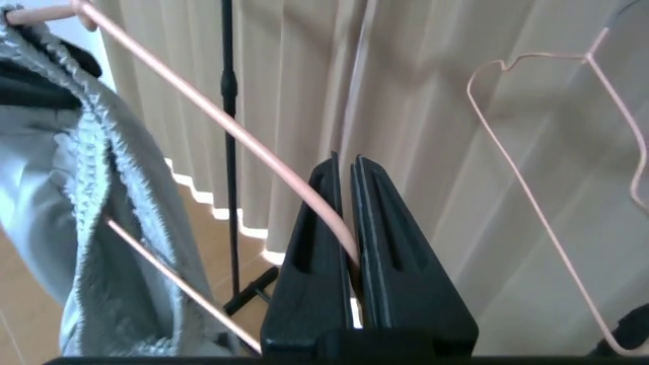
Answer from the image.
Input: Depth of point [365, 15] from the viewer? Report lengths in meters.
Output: Roughly 0.616 m.
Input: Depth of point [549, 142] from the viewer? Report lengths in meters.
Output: Roughly 0.546 m.
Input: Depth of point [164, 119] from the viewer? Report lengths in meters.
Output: Roughly 1.393 m.
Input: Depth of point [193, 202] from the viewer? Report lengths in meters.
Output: Roughly 1.587 m.
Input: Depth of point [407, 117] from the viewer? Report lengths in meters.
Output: Roughly 0.700 m.
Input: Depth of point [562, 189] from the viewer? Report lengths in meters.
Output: Roughly 0.562 m.
